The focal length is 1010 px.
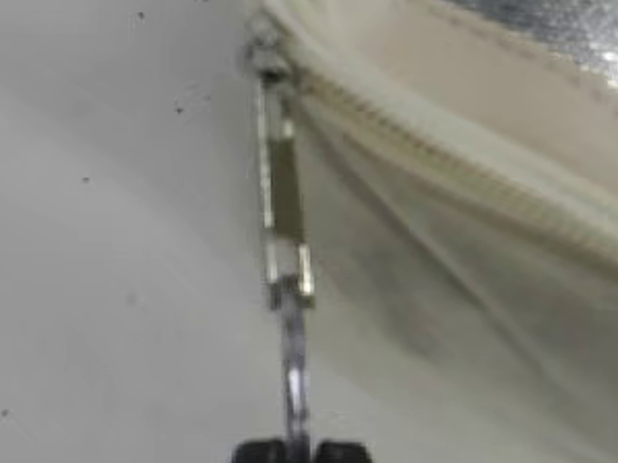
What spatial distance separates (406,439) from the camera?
26.4 centimetres

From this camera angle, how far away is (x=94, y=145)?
11.78 inches

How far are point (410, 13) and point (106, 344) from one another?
160 mm

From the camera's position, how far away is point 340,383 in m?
0.270

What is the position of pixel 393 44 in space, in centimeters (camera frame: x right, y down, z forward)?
(1.2, -2.6, 14.1)

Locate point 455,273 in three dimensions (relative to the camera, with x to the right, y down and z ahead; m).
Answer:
(0.021, 0.006, 0.147)

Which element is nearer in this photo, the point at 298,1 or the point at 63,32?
the point at 298,1

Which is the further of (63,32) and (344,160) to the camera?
(63,32)

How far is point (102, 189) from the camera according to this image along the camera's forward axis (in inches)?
11.57

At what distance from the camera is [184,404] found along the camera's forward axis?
0.883 ft

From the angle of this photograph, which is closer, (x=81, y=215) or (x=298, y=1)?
(x=298, y=1)

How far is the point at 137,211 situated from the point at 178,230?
1.4 centimetres

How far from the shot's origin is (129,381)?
0.892ft

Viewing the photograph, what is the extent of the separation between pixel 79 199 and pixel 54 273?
0.077 feet

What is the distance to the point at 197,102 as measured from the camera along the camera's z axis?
30.4 cm

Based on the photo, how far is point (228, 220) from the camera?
0.290 metres

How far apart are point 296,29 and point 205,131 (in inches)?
6.56

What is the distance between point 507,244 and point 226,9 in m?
0.200

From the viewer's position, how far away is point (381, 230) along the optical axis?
0.489ft

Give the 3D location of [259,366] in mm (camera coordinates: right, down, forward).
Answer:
(-13, 37, 273)

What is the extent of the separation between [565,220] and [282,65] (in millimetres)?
43
